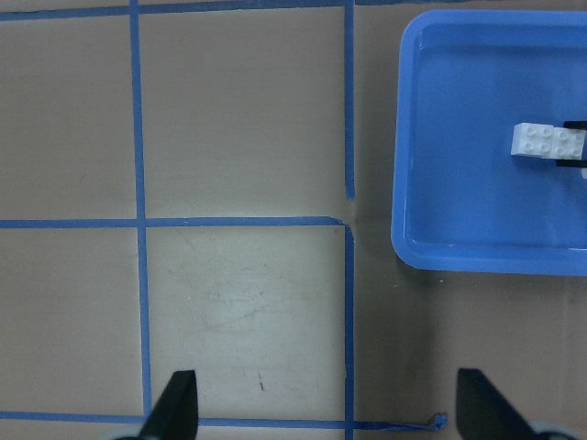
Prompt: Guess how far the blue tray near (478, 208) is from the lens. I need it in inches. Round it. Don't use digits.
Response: Nineteen inches.

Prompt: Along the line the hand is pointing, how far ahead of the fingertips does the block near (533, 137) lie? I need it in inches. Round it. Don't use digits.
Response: Twelve inches.

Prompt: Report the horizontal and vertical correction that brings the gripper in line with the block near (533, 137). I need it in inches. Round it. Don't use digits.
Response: Right nine inches and up four inches.

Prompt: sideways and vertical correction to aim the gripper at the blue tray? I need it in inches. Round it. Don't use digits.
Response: Right seven inches and up one inch.

